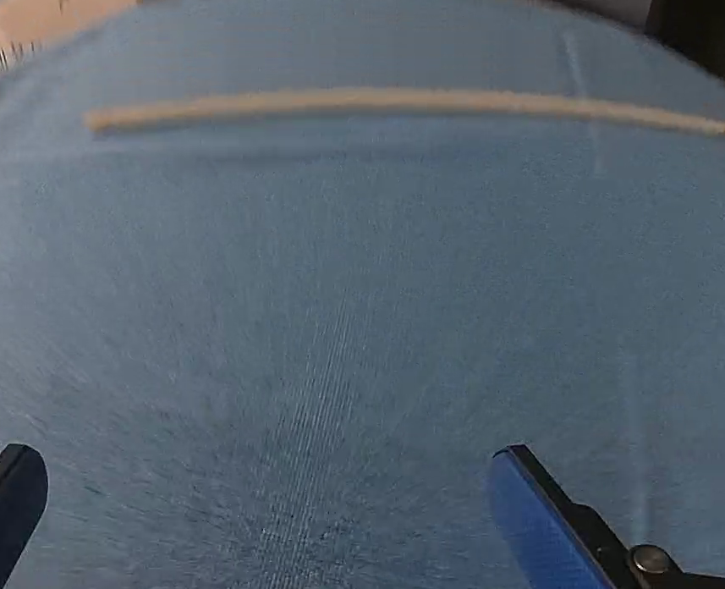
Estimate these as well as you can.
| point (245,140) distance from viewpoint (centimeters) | 26 |
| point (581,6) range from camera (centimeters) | 58 |
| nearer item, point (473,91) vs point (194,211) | point (194,211) |
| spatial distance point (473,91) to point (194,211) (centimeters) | 21 |
